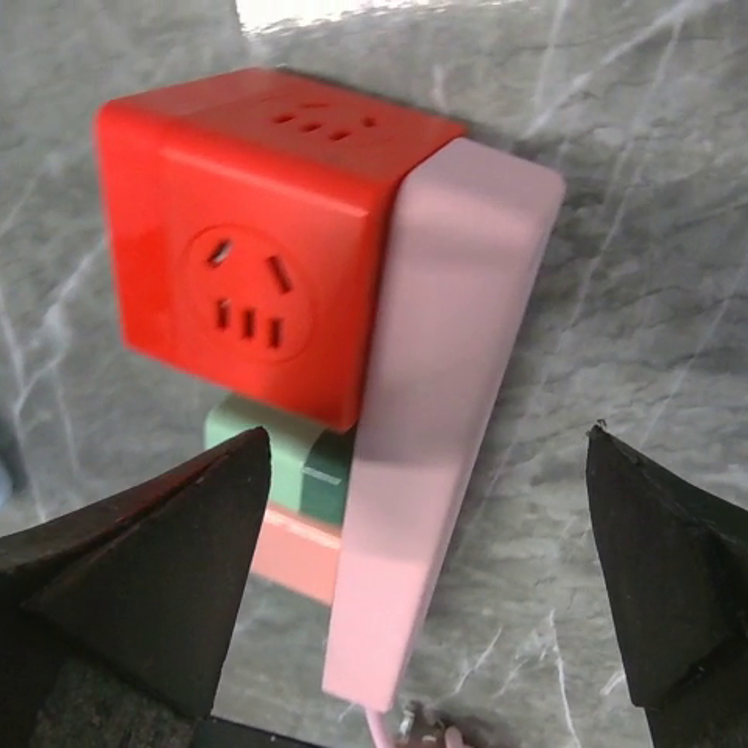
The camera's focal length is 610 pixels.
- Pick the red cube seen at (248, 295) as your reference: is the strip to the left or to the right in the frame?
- right
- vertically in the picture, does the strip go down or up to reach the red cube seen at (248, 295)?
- up
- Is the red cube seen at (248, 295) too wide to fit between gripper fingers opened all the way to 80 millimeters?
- no
